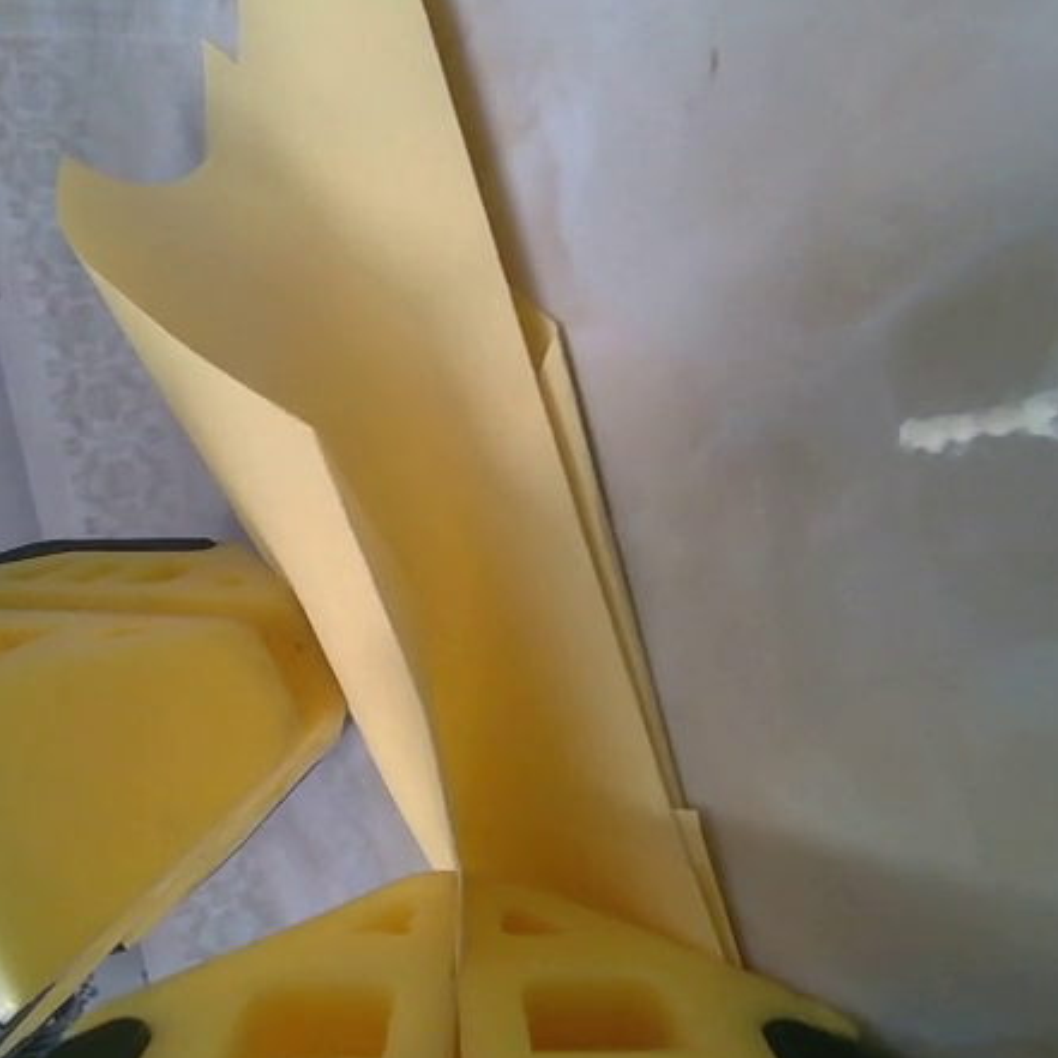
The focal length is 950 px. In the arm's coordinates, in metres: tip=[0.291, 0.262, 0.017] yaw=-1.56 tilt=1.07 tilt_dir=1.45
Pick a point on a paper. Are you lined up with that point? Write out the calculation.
Paper: pixel (310, 298)
Where the gripper would land if it went straight down: (465, 918)
Offset right in the picture ≈ -0.029 m
Offset up in the picture ≈ 0.057 m
Picture right, in the arm's axes = (cos(yaw), sin(yaw)) = (cos(-1.56), sin(-1.56)) = (0.011, -1.000)
Picture up, in the arm's axes = (-sin(yaw), cos(yaw)) = (1.000, 0.011)
Move = offset right × picture right + offset up × picture up = -0.029 × (0.011, -1.000) + 0.057 × (1.000, 0.011) = (0.057, 0.030) m
Goal = tip + move = (0.291, 0.262) + (0.057, 0.030) = (0.348, 0.292) m
Distance to move = √(0.057² + 0.030²) = 0.064 m
Lined up (within 0.02 m)? 0.064 ≥ 0.02, so no
